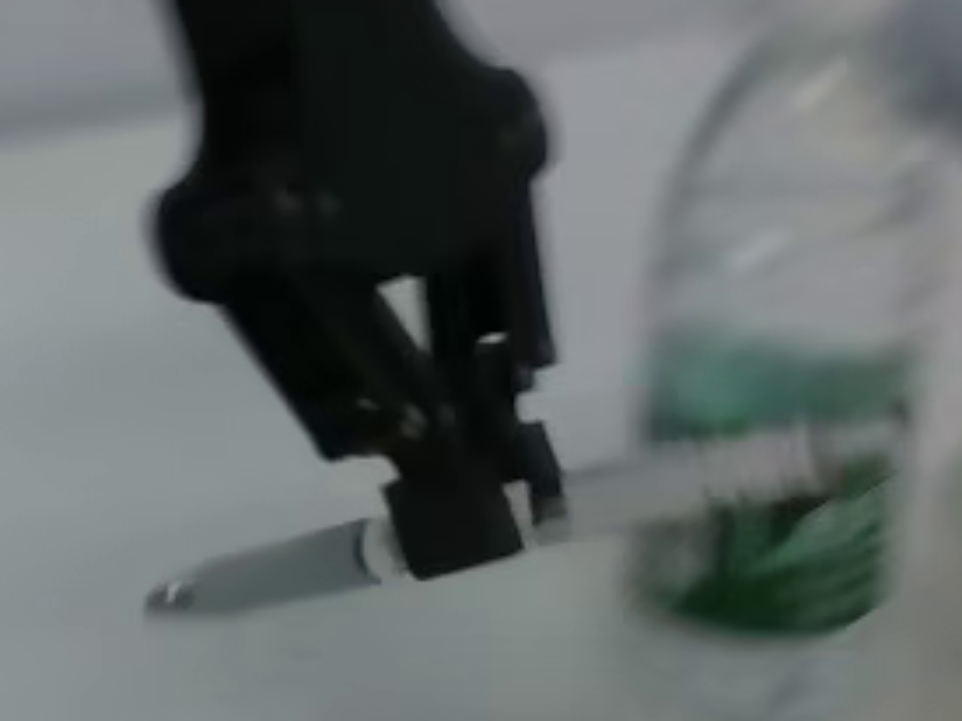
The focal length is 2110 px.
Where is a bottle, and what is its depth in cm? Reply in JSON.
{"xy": [792, 292], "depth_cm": 44.3}
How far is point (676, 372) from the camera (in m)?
0.46
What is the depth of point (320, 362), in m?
0.40
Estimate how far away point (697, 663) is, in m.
0.49
